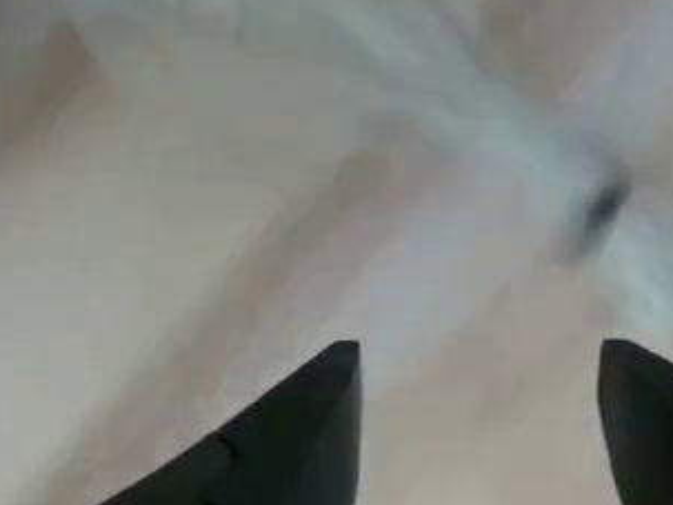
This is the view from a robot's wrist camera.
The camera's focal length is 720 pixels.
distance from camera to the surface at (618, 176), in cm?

The surface at (618, 176) lies at roughly 14.1cm from the camera.

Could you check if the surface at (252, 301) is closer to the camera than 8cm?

no

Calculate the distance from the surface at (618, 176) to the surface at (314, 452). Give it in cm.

The straight-line distance between the surface at (618, 176) and the surface at (314, 452) is 9.6cm.

